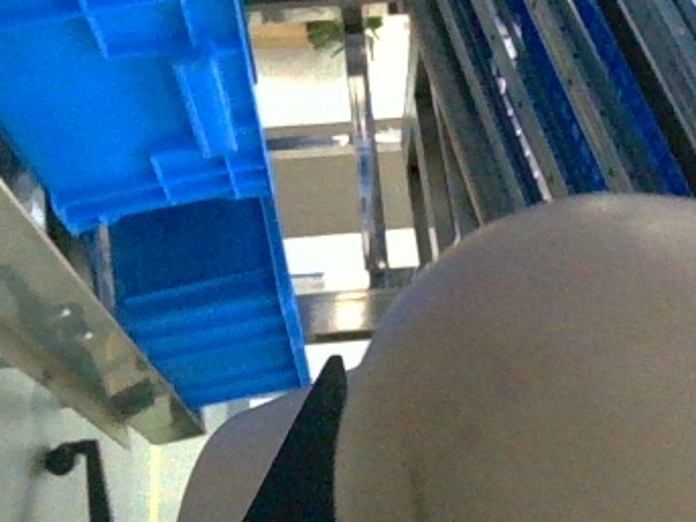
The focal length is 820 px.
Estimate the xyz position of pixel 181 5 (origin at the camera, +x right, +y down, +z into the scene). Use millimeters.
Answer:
(-83, -128, 398)

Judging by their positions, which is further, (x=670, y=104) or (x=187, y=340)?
(x=187, y=340)

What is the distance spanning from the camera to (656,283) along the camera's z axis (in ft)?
0.23

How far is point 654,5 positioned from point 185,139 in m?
0.43

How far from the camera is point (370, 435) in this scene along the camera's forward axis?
0.244 ft

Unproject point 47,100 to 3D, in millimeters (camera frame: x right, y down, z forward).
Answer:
(-166, -89, 446)

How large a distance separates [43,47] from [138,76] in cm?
5.3

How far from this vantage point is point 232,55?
1.388 ft

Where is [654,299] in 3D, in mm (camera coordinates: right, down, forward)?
(25, 3, 68)

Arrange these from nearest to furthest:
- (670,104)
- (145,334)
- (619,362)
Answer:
(619,362), (670,104), (145,334)

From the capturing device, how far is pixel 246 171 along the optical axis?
546mm

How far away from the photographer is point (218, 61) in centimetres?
42.1

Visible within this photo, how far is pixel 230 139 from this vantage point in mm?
499

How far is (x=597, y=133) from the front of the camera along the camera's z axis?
81.2 cm

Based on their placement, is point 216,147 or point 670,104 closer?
point 216,147

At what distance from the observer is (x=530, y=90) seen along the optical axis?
0.96m

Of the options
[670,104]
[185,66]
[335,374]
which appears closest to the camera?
[335,374]

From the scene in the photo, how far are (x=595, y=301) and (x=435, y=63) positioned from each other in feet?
3.99

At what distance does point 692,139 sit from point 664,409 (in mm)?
665

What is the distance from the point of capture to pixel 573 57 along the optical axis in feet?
2.64

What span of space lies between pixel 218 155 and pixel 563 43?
18.33 inches

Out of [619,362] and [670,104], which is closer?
[619,362]
